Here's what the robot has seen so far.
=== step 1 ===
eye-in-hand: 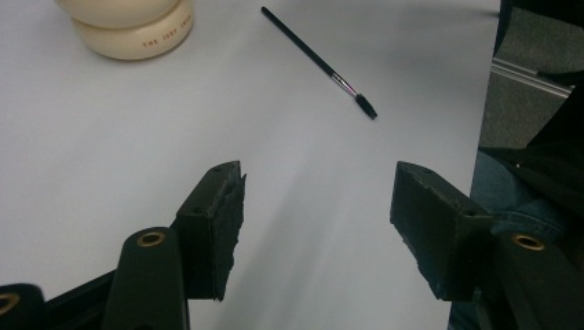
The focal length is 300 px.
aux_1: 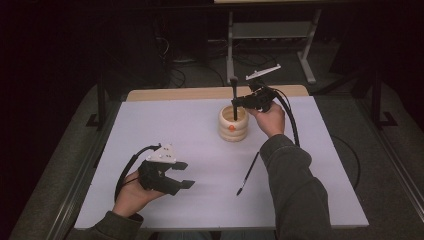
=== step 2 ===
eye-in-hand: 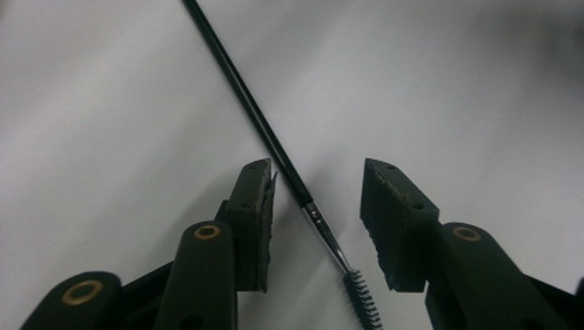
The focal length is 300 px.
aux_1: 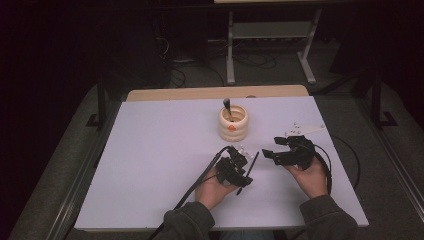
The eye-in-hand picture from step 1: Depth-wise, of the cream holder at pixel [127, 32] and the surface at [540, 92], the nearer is the cream holder at pixel [127, 32].
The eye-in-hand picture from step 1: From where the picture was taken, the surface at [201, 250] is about 0.07 m away.
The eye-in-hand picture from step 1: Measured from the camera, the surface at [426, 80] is 0.28 m away.
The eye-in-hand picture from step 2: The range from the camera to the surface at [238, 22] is 0.14 m.
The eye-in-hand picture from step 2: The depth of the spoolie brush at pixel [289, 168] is 0.12 m.
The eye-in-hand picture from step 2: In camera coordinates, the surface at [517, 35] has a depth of 0.16 m.
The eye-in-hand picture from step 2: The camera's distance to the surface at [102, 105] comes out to 0.12 m.
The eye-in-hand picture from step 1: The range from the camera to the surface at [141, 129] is 0.24 m.
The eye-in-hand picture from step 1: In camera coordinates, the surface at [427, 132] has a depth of 0.25 m.
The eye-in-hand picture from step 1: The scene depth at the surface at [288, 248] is 0.20 m.
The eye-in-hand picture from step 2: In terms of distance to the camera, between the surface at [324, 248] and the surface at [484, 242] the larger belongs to the surface at [324, 248].
